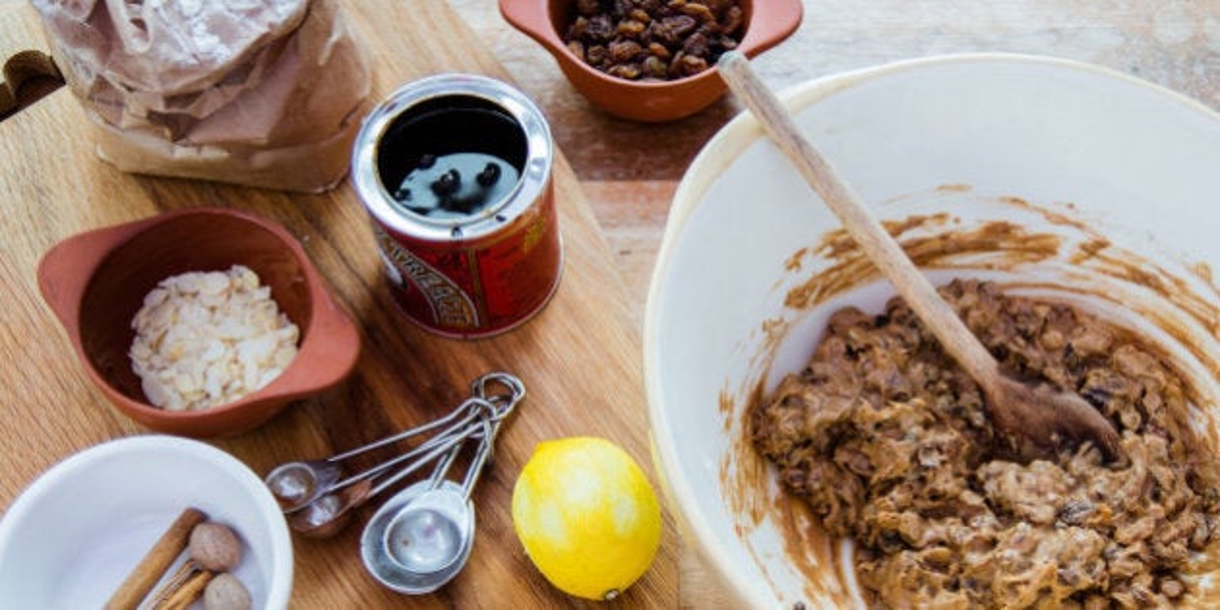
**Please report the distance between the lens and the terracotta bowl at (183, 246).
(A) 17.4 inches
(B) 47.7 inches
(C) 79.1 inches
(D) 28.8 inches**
D

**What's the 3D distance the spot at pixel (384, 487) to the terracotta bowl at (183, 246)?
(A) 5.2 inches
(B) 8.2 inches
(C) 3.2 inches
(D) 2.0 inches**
A

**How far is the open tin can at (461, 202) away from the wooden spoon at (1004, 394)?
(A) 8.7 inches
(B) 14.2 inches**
A

